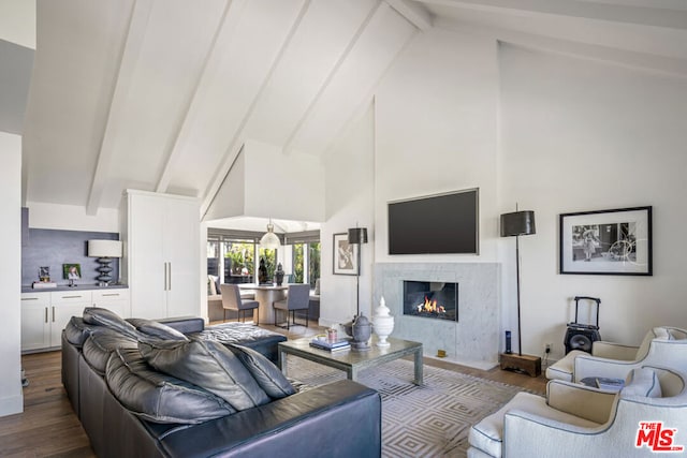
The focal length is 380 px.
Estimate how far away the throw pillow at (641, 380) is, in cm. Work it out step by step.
Edges: (620, 392), (661, 392)
Actual size ≈ 19.9 cm
Size in pixels = 661 - 620 = 41 px
Distance = focal length · actual size / size in pixels = 380 · 19.9 / 41 = 184.4 cm
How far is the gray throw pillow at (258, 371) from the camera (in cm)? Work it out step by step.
Edges: (235, 344), (283, 398)
Actual size ≈ 34.5 cm
Size in pixels = √((283 - 235)² + (398 - 344)²) = 72 px
Distance = focal length · actual size / size in pixels = 380 · 34.5 / 72 = 182.1 cm
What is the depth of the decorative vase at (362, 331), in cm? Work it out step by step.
Edges: (362, 314), (362, 348)
Actual size ≈ 33.2 cm
Size in pixels = 348 - 314 = 34 px
Distance = focal length · actual size / size in pixels = 380 · 33.2 / 34 = 371.1 cm
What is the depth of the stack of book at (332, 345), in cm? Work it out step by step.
Edges: (309, 342), (350, 346)
Actual size ≈ 39.2 cm
Size in pixels = √((350 - 309)² + (346 - 342)²) = 41 px
Distance = focal length · actual size / size in pixels = 380 · 39.2 / 41 = 363.3 cm
